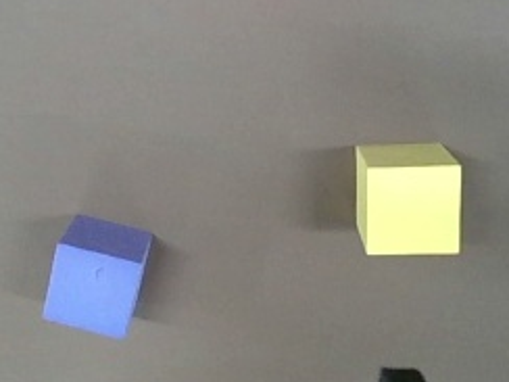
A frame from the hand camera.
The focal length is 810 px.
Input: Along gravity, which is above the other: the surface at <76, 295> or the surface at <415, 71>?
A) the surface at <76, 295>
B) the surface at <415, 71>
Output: A)
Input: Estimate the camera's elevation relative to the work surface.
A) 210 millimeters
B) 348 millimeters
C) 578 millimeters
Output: C)
